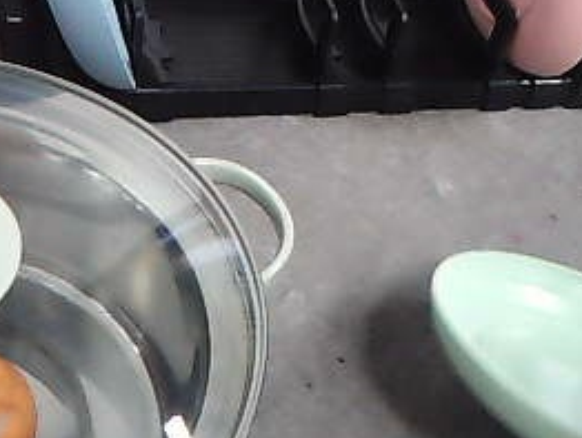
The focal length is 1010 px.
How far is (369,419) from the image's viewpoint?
20.46 inches

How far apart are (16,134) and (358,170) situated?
0.27 metres

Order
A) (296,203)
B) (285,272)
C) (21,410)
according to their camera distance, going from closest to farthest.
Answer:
1. (21,410)
2. (285,272)
3. (296,203)

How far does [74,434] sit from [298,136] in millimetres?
269

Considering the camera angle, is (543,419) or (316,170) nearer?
(543,419)

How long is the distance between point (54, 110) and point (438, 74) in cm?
35.8

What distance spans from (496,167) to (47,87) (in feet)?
1.13

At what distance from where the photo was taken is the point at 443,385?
1.786 feet

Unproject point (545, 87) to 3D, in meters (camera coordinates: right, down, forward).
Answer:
(0.182, -0.094, 0.710)

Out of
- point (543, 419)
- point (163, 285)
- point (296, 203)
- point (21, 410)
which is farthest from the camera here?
point (296, 203)

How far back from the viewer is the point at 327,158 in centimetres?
64.3

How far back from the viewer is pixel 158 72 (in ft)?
2.08

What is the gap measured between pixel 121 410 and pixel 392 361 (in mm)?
160

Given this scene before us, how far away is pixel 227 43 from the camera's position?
691 mm

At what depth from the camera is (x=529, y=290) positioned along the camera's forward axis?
525 mm

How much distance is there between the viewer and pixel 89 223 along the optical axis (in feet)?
1.46

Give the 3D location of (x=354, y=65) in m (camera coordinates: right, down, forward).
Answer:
(0.044, -0.106, 0.695)

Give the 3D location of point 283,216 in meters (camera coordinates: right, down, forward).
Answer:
(-0.003, -0.001, 0.432)

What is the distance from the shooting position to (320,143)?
2.138ft

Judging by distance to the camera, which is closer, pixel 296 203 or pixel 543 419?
pixel 543 419

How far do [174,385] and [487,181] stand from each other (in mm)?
314

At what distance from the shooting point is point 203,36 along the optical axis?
0.69 metres

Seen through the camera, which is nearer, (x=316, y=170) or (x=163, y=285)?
(x=163, y=285)
